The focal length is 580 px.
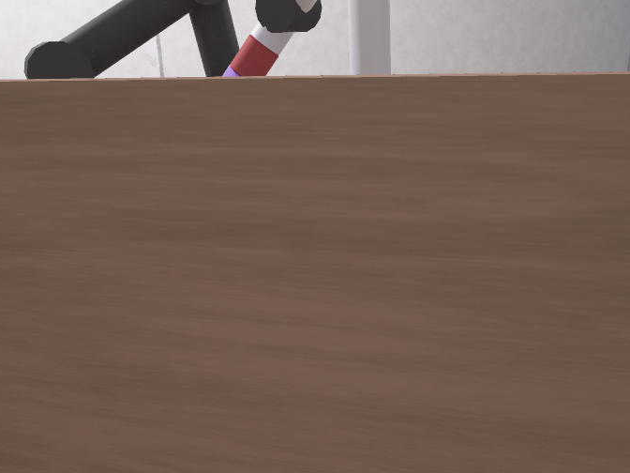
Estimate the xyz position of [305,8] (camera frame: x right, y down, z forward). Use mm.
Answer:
(-15, -361, 920)

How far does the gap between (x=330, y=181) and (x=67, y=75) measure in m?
0.772

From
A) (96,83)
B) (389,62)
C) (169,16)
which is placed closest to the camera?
(96,83)

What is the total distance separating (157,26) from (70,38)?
6.12 inches

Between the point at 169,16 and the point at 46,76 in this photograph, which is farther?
the point at 169,16

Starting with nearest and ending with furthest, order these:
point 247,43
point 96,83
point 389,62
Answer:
point 96,83 → point 389,62 → point 247,43

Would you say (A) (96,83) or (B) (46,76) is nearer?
(A) (96,83)

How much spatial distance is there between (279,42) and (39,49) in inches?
15.67

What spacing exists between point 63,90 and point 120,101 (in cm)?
4.7

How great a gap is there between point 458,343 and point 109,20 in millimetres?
905

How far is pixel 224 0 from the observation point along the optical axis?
1143 millimetres

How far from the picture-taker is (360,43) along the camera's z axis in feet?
2.627

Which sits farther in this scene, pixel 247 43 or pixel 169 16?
pixel 169 16

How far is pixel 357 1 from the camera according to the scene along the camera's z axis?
2.575 ft

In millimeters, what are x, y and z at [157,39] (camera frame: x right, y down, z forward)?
(-635, -789, 2333)

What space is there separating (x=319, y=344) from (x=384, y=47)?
509 mm

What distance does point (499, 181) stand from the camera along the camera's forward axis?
1.211 ft

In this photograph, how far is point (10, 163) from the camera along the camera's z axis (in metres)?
0.459

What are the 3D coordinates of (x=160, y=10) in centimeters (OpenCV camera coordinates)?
(-28.5, -41.6, 107.1)

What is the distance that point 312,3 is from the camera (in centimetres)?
91.4

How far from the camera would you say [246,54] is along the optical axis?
95.4cm

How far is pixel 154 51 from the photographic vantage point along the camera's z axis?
234.5cm

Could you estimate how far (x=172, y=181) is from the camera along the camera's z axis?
0.428 meters
